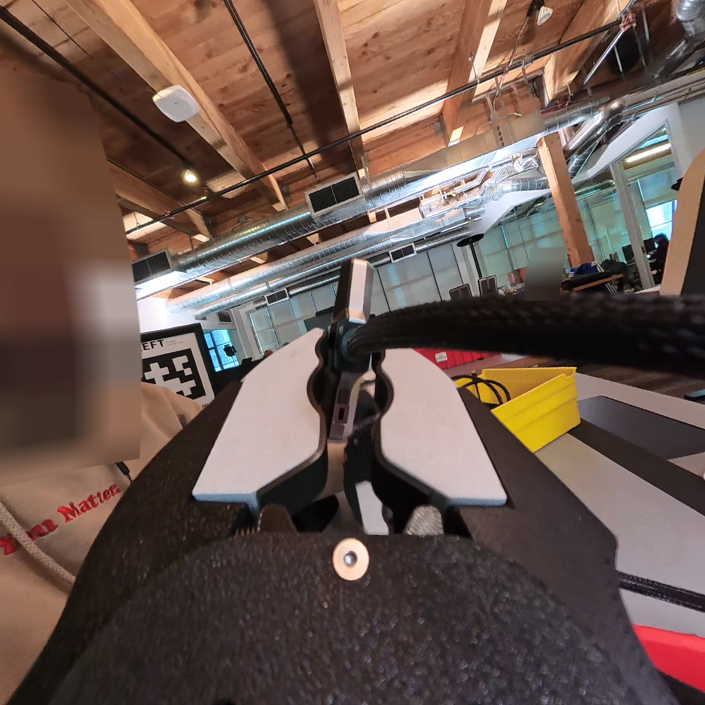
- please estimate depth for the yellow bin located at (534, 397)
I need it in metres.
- 0.480 m.
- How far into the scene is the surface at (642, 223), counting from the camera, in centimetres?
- 466.1 cm.
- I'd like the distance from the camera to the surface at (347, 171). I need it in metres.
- 4.379 m.
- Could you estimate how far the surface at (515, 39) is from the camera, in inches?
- 120.7 in.
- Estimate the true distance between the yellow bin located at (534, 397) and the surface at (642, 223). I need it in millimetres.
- 6341 mm.
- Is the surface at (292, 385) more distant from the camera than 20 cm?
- No.
